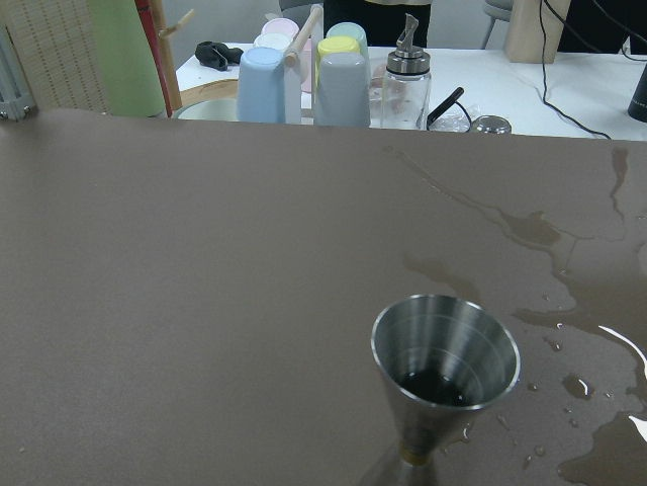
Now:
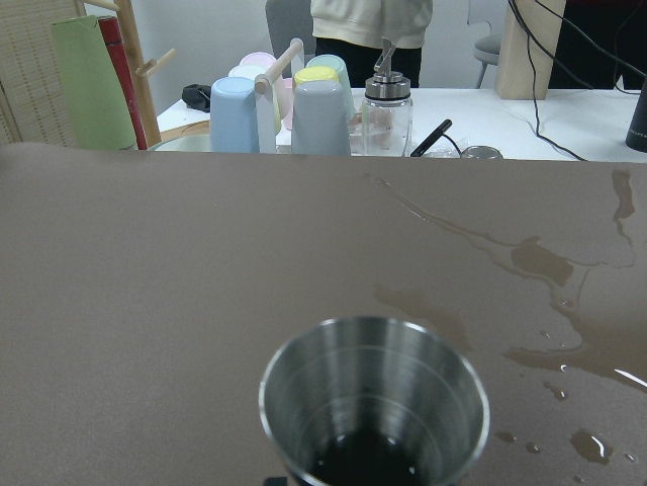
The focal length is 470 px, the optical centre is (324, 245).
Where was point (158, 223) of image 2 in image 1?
[205, 192]
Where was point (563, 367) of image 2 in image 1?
[559, 325]
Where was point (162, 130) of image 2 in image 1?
[181, 90]
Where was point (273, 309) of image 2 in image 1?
[318, 273]
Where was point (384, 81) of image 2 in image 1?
[406, 56]
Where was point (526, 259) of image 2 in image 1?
[532, 232]
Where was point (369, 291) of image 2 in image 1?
[398, 258]
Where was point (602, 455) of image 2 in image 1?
[585, 393]
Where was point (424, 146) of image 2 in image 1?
[436, 113]
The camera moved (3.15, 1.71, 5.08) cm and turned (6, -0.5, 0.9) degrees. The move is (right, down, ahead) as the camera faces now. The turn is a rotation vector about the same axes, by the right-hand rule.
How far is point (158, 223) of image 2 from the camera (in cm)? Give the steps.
Same point in image 1: (205, 192)
Lens distortion: small
Without the rotation = (205, 192) rotated by (-6, 0.5, -0.9) degrees = (210, 243)
Parallax in x = 210 - 158 = 52 px
Pixels from centre = 210 - 324 = -114 px
Depth = (focal length * move right - pixels from centre * move ahead) / parallax = (470 * 3.15 - (-114) * 5.08) / 52 = (1480.5 - (-579.12)) / 52 = 2059.62 / 52 = 39.6 cm
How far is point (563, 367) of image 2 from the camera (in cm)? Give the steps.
Same point in image 1: (559, 325)
Lens distortion: small
Without the rotation = (559, 325) rotated by (-6, 0.5, -0.9) degrees = (571, 373)
Parallax in x = 571 - 563 = 8 px, too small to triangulate
Estimated depth ~ 25.3 cm
